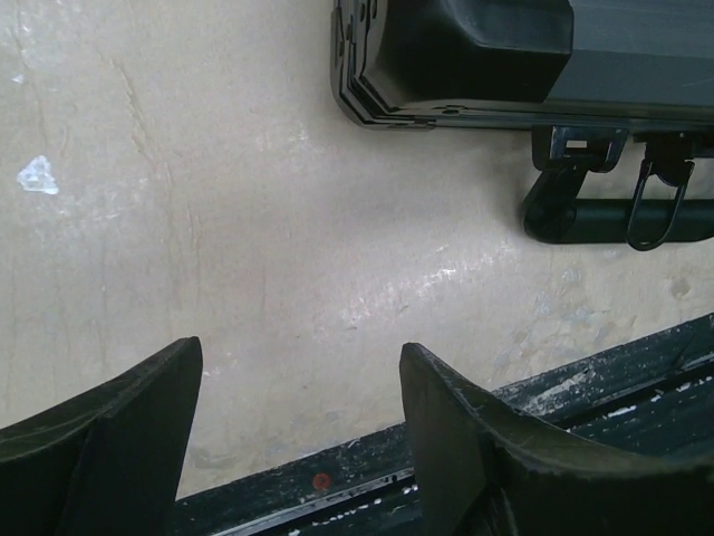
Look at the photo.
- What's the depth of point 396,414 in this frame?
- 10.8in
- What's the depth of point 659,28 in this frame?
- 5.8in
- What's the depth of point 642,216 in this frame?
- 10.2in
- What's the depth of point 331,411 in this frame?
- 10.4in
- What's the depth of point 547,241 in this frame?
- 10.2in
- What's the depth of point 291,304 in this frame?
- 9.7in
